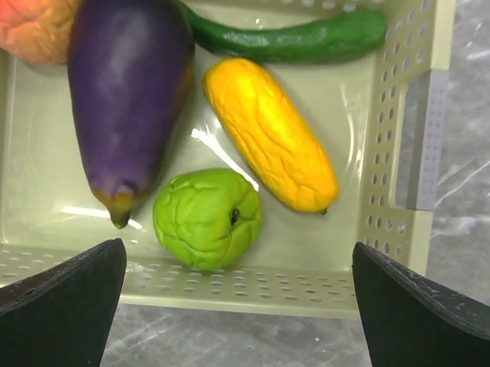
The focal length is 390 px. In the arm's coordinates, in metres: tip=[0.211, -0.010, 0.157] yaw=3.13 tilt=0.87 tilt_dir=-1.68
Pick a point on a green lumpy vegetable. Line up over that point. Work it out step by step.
Green lumpy vegetable: pixel (208, 215)
Going straight down, the gripper lands at: (227, 231)
Gap right in the image ≈ -0.011 m
Gap up in the image ≈ 0.009 m
Image right, in the arm's axes = (cos(yaw), sin(yaw)) = (cos(3.13), sin(3.13)) = (-1.000, 0.012)
Image up, in the arm's axes = (-sin(yaw), cos(yaw)) = (-0.012, -1.000)
Move = gap right × image right + gap up × image up = -0.011 × (-1.000, 0.012) + 0.009 × (-0.012, -1.000) = (0.011, -0.009) m
Target = tip + move = (0.211, -0.010) + (0.011, -0.009) = (0.222, -0.019) m
Length of the move = √(0.011² + (-0.009)²) = 0.014 m
Lined up to begin with (within 0.02 m)? 0.014 < 0.02, so yes
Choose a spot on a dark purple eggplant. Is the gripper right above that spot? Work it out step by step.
Dark purple eggplant: pixel (130, 52)
Going straight down, the gripper lands at: (227, 231)
Gap right in the image ≈ -0.056 m
Gap up in the image ≈ 0.100 m
Image right, in the arm's axes = (cos(yaw), sin(yaw)) = (cos(3.13), sin(3.13)) = (-1.000, 0.012)
Image up, in the arm's axes = (-sin(yaw), cos(yaw)) = (-0.012, -1.000)
Move = gap right × image right + gap up × image up = -0.056 × (-1.000, 0.012) + 0.100 × (-0.012, -1.000) = (0.055, -0.101) m
Target = tip + move = (0.211, -0.010) + (0.055, -0.101) = (0.266, -0.111) m
Length of the move = √(0.055² + (-0.101)²) = 0.115 m
Lined up (within 0.02 m)? 0.115 ≥ 0.02, so no
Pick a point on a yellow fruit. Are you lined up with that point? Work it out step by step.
Yellow fruit: pixel (270, 131)
Going straight down, the gripper lands at: (227, 231)
Gap right in the image ≈ 0.027 m
Gap up in the image ≈ 0.062 m
Image right, in the arm's axes = (cos(yaw), sin(yaw)) = (cos(3.13), sin(3.13)) = (-1.000, 0.012)
Image up, in the arm's axes = (-sin(yaw), cos(yaw)) = (-0.012, -1.000)
Move = gap right × image right + gap up × image up = 0.027 × (-1.000, 0.012) + 0.062 × (-0.012, -1.000) = (-0.028, -0.062) m
Target = tip + move = (0.211, -0.010) + (-0.028, -0.062) = (0.183, -0.072) m
Length of the move = √((-0.028)² + (-0.062)²) = 0.068 m
Lined up (within 0.02 m)? 0.068 ≥ 0.02, so no
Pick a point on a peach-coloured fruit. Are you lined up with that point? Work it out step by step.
Peach-coloured fruit: pixel (23, 11)
Going straight down, the gripper lands at: (227, 231)
Gap right in the image ≈ -0.118 m
Gap up in the image ≈ 0.125 m
Image right, in the arm's axes = (cos(yaw), sin(yaw)) = (cos(3.13), sin(3.13)) = (-1.000, 0.012)
Image up, in the arm's axes = (-sin(yaw), cos(yaw)) = (-0.012, -1.000)
Move = gap right × image right + gap up × image up = -0.118 × (-1.000, 0.012) + 0.125 × (-0.012, -1.000) = (0.116, -0.126) m
Target = tip + move = (0.211, -0.010) + (0.116, -0.126) = (0.327, -0.136) m
Length of the move = √(0.116² + (-0.126)²) = 0.171 m
Lined up (within 0.02 m)? 0.171 ≥ 0.02, so no
